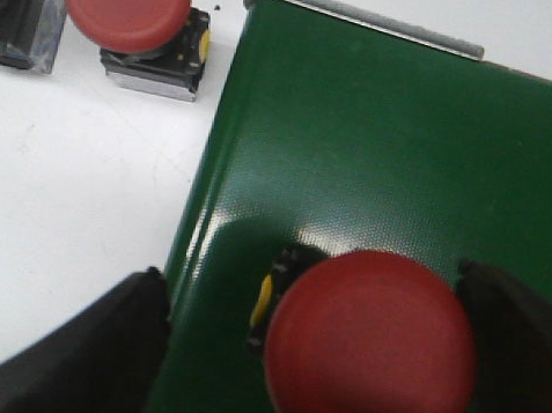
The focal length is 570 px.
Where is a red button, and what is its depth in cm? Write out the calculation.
Pixel: (369, 345)
Edges: (265, 361), (473, 361)
Span in the image = 473 - 265 = 208 px
True span ≈ 3.7 cm
Distance from the camera = focal length * true span / span in the image = 570 * 3.7 / 208 = 10.1 cm
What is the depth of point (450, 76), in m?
0.19
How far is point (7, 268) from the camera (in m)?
0.23
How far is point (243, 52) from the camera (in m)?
0.19
